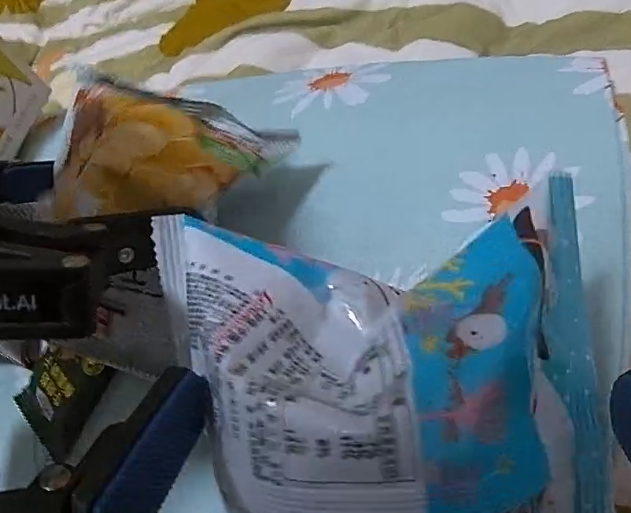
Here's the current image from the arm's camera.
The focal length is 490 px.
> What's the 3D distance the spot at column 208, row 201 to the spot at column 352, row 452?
11.1cm
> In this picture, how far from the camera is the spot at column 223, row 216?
21.4cm
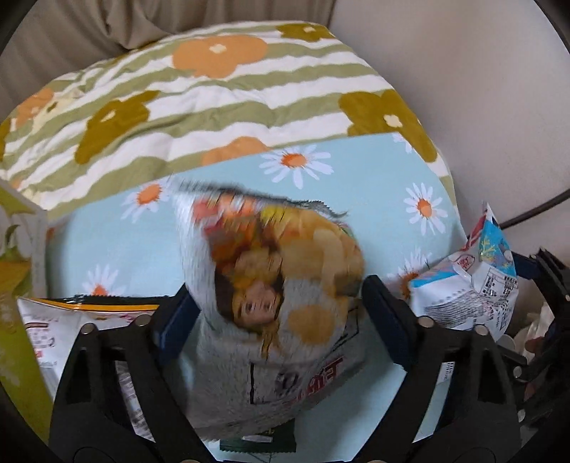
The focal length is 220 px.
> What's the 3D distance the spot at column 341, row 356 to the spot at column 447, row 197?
18.3cm
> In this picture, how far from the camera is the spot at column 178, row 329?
7.2cm
